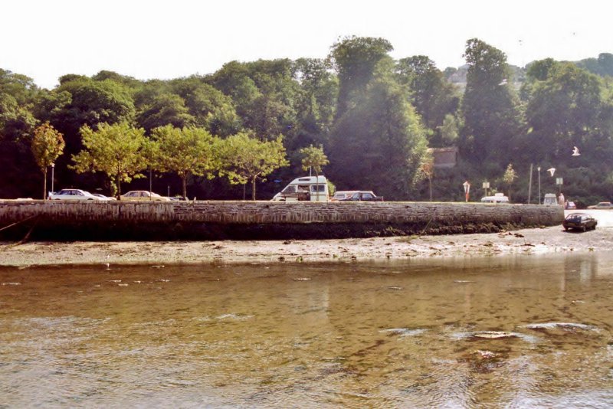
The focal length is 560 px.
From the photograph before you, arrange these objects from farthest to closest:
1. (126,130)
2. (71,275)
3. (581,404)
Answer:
1. (126,130)
2. (71,275)
3. (581,404)

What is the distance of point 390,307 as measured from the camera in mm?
14078

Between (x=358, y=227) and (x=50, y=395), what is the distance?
24969 mm

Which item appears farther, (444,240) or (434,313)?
(444,240)

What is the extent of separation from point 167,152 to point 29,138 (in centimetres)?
2742

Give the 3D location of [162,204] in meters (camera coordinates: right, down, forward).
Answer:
(-7.62, 0.02, 29.73)

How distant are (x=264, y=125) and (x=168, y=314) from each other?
56.1 m

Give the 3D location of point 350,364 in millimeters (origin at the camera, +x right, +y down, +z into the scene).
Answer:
(722, 2617, 9188)

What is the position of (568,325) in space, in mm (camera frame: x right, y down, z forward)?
(5586, 2585, 11938)

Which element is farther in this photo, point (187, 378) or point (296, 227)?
point (296, 227)

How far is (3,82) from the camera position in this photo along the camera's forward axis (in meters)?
77.1

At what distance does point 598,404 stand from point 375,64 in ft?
217

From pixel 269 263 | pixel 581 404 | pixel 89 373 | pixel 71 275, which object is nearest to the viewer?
pixel 581 404

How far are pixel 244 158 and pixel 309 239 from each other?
59.6 ft

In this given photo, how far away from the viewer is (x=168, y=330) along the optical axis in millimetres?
11602

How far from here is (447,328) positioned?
11.8m

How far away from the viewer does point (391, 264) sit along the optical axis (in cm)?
2359

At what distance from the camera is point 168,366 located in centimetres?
916

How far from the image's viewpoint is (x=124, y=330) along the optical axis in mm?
11602

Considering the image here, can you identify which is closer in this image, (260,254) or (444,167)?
(260,254)

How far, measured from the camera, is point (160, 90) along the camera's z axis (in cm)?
7969

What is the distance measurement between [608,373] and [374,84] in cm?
5935

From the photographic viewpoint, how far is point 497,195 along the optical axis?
57656 mm
